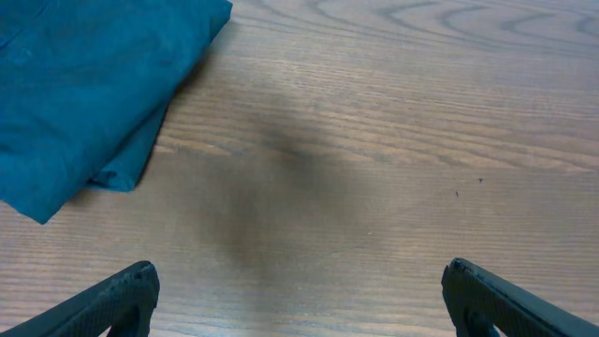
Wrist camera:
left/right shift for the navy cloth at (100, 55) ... 18.0 cm to the left
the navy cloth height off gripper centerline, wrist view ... 4.5 cm up
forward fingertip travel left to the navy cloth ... 21.7 cm
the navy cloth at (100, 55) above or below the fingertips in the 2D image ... above
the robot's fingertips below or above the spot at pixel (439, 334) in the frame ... above
